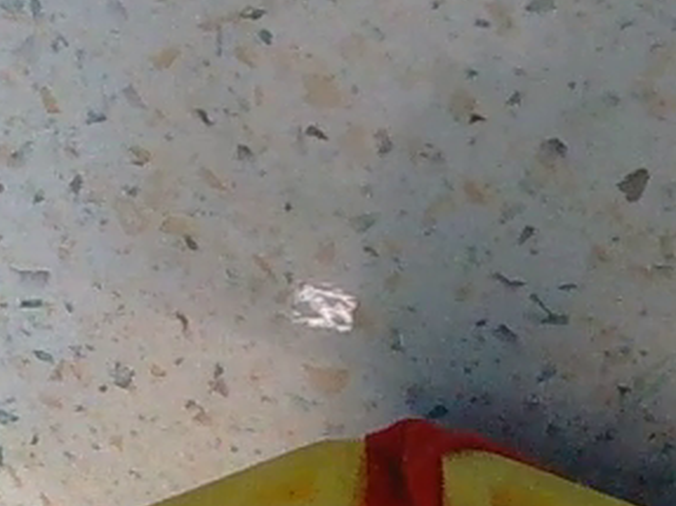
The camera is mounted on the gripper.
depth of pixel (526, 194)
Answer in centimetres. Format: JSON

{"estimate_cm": 9.5}

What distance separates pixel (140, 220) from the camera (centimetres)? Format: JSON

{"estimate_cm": 11.1}

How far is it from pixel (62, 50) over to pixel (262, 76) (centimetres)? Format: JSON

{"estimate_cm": 2.5}

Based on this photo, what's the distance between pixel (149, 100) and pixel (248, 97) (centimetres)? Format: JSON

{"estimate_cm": 1.2}

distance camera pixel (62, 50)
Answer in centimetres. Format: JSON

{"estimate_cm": 10.6}

